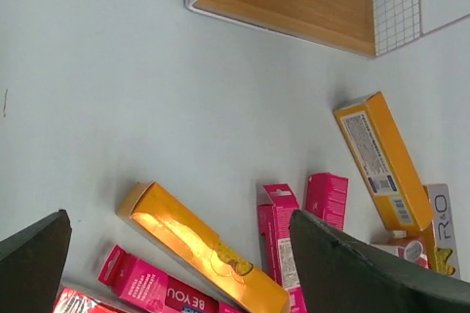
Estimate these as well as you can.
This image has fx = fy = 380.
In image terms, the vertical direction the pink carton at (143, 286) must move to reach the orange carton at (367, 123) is up.
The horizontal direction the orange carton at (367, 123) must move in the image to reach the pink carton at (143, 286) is left.
